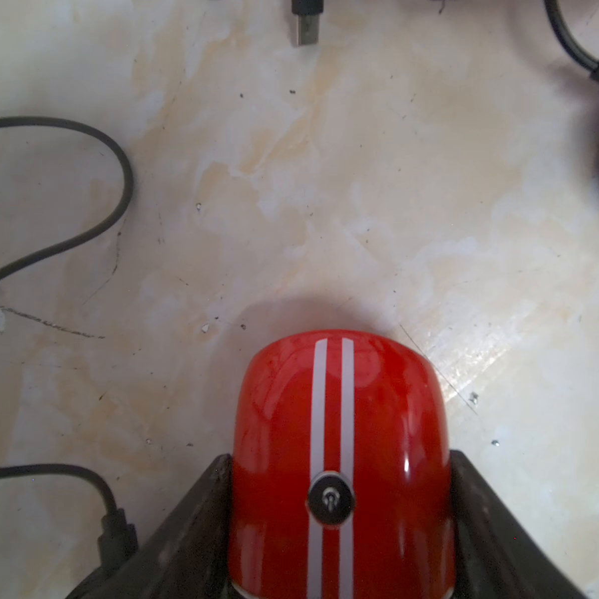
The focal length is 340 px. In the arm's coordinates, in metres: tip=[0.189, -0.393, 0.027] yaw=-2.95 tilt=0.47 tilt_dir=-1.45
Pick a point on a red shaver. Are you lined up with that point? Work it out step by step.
Red shaver: pixel (373, 395)
Spot straight below the gripper: (332, 478)
Error right in the image ≈ 0.008 m
Error up in the image ≈ 0.028 m
Image right, in the arm's axes = (cos(yaw), sin(yaw)) = (cos(-2.95), sin(-2.95)) = (-0.982, -0.190)
Image up, in the arm's axes = (-sin(yaw), cos(yaw)) = (0.190, -0.982)
Move = error right × image right + error up × image up = 0.008 × (-0.982, -0.190) + 0.028 × (0.190, -0.982) = (-0.003, -0.029) m
Target = tip + move = (0.189, -0.393) + (-0.003, -0.029) = (0.186, -0.422) m
Distance to move = √((-0.003)² + (-0.029)²) = 0.029 m
Lined up (within 0.02 m)? 0.029 ≥ 0.02, so no
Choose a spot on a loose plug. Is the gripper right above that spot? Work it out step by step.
Loose plug: pixel (305, 28)
Spot straight below the gripper: (332, 478)
Error right in the image ≈ -0.008 m
Error up in the image ≈ 0.128 m
Image right, in the arm's axes = (cos(yaw), sin(yaw)) = (cos(-2.95), sin(-2.95)) = (-0.982, -0.190)
Image up, in the arm's axes = (-sin(yaw), cos(yaw)) = (0.190, -0.982)
Move = error right × image right + error up × image up = -0.008 × (-0.982, -0.190) + 0.128 × (0.190, -0.982) = (0.032, -0.124) m
Target = tip + move = (0.189, -0.393) + (0.032, -0.124) = (0.221, -0.517) m
Distance to move = √(0.032² + (-0.124)²) = 0.128 m
Lined up (within 0.02 m)? 0.128 ≥ 0.02, so no
